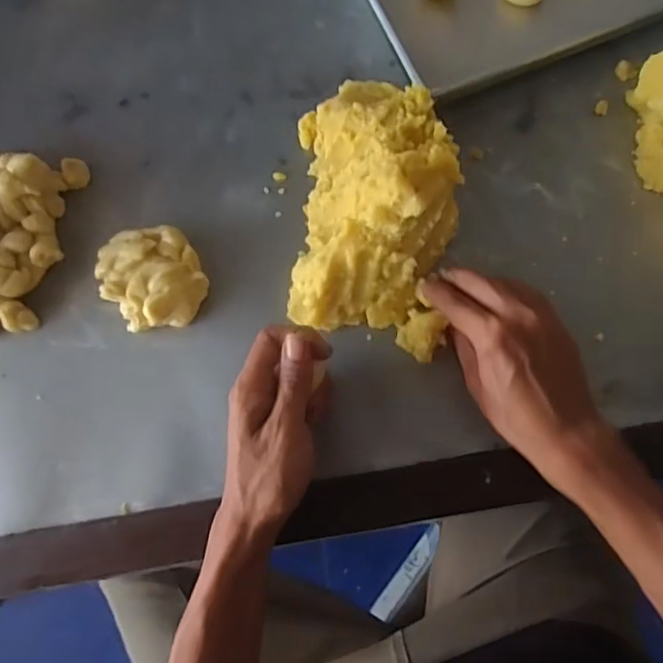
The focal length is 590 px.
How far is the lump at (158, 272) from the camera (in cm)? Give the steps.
Edges: (95, 278), (208, 279)
Actual size ≈ 8.6 cm
Size in the image = √((208 - 95)² + (279 - 278)²) = 113 px
Distance = focal length × actual size / size in the image = 590 × 8.6 / 113 = 44.9 cm
